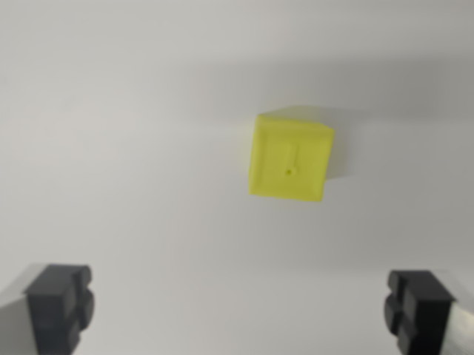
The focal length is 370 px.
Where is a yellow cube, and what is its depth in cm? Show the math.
Position in the image: (292, 148)
Edge pixels: (252, 153), (326, 165)
Span in the image = √((326 − 252)² + (165 − 153)²) = 75 px
True span ≈ 5.5 cm
Distance = focal length × true span / span in the image = 370 × 5.5 / 75 = 27.1 cm
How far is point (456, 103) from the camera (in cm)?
31.2
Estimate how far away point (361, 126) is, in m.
0.32
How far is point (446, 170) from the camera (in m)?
0.33
